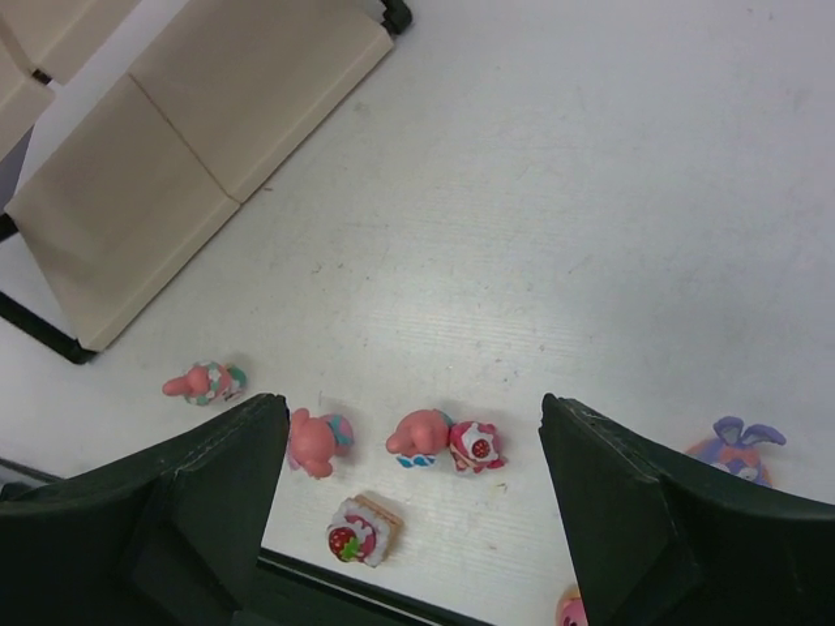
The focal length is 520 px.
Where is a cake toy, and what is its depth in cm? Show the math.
Location: (363, 528)
Edges: (333, 518), (389, 548)
Size in pixels = √((389 − 333)² + (548 − 518)²) = 64 px
True size ≈ 5.2 cm
Distance from the camera = focal length × true size / size in pixels = 520 × 5.2 / 64 = 42.2 cm
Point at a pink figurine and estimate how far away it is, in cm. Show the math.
Location: (322, 437)
Edges: (313, 476), (325, 414)
Size in pixels = √((325 − 313)² + (476 − 414)²) = 63 px
True size ≈ 5.0 cm
Distance from the camera = focal length × true size / size in pixels = 520 × 5.0 / 63 = 41.3 cm
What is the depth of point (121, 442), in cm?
53.6
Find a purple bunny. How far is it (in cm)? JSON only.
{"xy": [732, 453], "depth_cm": 32.5}
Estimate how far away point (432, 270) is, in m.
0.467
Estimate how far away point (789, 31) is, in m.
0.412
